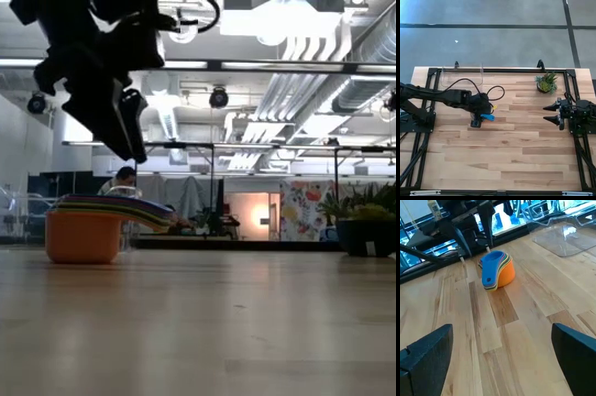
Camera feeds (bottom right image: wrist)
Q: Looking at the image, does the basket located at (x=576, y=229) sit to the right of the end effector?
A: yes
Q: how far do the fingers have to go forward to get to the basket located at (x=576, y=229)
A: 39.2cm
